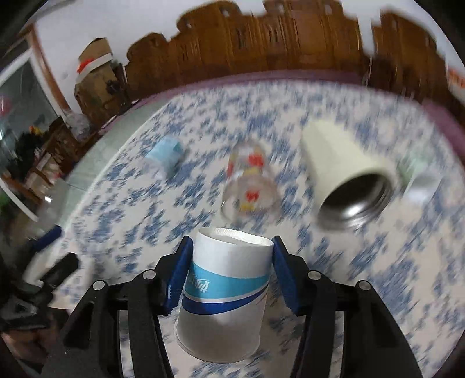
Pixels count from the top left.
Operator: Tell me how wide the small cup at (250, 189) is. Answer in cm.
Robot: ~5.1 cm
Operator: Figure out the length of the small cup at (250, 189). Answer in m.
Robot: ~0.101 m
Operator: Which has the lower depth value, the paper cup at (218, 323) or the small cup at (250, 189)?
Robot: the paper cup
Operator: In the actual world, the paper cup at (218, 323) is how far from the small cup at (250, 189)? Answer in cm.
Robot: ~12.3 cm
